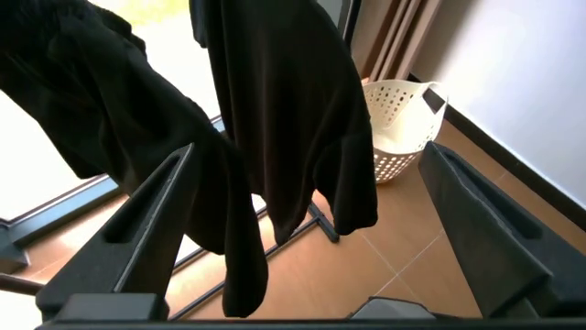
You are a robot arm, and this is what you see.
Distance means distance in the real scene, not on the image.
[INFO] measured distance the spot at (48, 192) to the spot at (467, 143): 6.7 feet
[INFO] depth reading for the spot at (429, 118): 4.1 feet
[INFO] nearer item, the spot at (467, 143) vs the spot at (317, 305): The spot at (317, 305)
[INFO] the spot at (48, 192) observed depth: 4.5 feet
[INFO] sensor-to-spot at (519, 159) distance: 4.4 feet
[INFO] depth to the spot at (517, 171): 4.6 feet
